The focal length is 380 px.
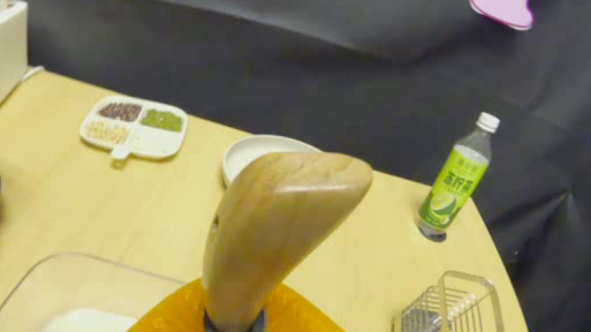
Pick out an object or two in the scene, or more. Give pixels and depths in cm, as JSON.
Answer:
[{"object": "spoon", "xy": [282, 218], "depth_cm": 8.8}]

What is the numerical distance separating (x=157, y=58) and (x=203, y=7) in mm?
156

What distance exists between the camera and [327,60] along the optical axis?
2.329ft

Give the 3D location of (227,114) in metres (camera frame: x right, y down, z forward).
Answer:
(-0.143, -0.123, 0.765)

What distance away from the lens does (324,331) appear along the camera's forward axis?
4.22 inches

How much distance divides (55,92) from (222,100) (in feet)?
1.143

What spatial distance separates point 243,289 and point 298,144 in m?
0.528

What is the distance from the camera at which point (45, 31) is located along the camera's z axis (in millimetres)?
628

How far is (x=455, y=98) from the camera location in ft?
2.448

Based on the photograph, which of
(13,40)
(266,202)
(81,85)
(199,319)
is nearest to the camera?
(266,202)

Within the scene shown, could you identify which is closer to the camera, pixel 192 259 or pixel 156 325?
pixel 156 325

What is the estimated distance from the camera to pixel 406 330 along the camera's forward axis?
346 mm

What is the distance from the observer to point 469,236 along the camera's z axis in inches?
22.71

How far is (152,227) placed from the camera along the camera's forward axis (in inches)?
16.08

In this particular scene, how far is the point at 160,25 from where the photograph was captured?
656 mm

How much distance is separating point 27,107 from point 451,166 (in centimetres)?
71.5

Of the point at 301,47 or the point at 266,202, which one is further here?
the point at 301,47

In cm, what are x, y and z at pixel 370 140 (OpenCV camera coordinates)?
(16.6, -6.2, 79.9)
